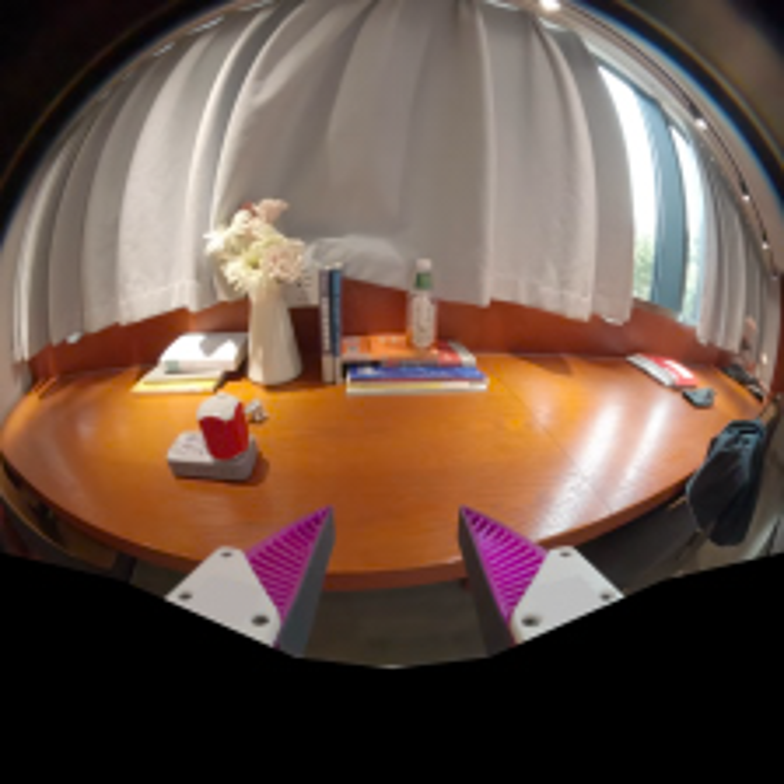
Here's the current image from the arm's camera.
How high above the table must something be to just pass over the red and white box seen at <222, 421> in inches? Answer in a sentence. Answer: The top of the red and white box seen at <222, 421> is 4.3 inches above the table.
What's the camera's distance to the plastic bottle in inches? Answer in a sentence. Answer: The estimated depth of the plastic bottle from the camera is 24.4 inches.
